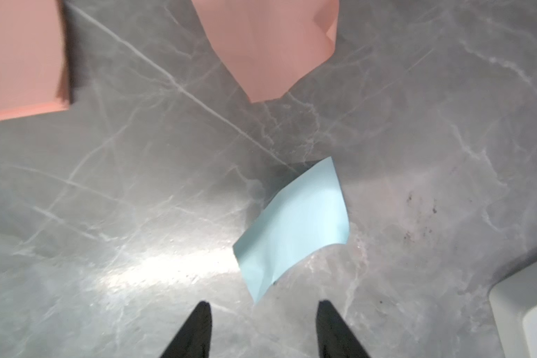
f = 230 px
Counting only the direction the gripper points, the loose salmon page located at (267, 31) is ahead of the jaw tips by 7.2 cm.
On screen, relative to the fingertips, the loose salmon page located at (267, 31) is higher.
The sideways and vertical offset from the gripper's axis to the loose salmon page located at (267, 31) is 0.3 cm right and 9.8 cm up.
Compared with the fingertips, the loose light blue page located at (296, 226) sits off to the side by 2.2 cm right.
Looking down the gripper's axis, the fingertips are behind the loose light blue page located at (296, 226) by 5.1 cm.
